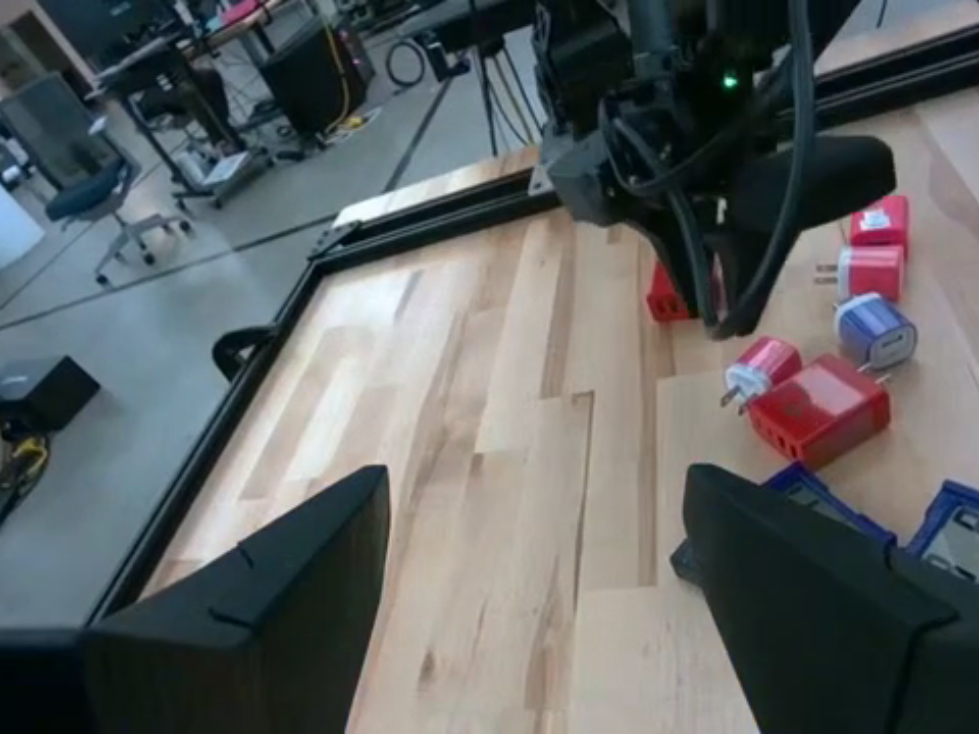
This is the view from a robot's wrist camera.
Q1. Please tell me the depth of the red charger at (x=827, y=408) as seen from the camera. Use a full sentence.
A1. From where the picture was taken, the red charger at (x=827, y=408) is about 0.348 meters away.

Q2. Width across the red charger at (x=827, y=408), please. Use a full sentence.
A2. To fit around the red charger at (x=827, y=408), the fingers should spread 0.062 meters.

